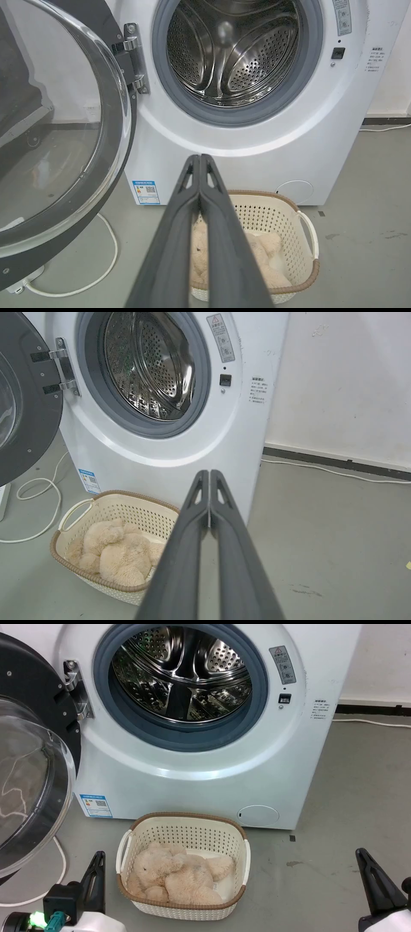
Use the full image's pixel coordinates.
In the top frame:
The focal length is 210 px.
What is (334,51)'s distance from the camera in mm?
404

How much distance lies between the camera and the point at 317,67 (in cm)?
42.9

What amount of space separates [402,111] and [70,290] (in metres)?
1.55

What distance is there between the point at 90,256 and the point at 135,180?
0.818ft

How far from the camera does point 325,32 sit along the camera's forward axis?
38.7cm

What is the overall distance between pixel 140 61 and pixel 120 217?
19.95 inches

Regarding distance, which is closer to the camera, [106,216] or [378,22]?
[378,22]

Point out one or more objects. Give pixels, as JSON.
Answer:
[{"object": "white cable", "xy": [116, 252]}]

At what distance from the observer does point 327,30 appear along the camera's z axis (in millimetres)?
384

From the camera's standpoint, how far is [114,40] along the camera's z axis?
0.35 metres

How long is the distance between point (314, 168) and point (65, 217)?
568 millimetres

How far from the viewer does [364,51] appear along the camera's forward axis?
0.38 meters

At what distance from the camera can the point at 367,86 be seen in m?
0.42

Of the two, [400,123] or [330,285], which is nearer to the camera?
[330,285]

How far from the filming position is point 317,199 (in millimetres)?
650

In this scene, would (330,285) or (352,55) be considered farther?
(330,285)

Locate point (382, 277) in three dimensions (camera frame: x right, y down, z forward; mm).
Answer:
(454, 317, 517)

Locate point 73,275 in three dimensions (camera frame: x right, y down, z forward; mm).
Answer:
(-358, 328, 557)
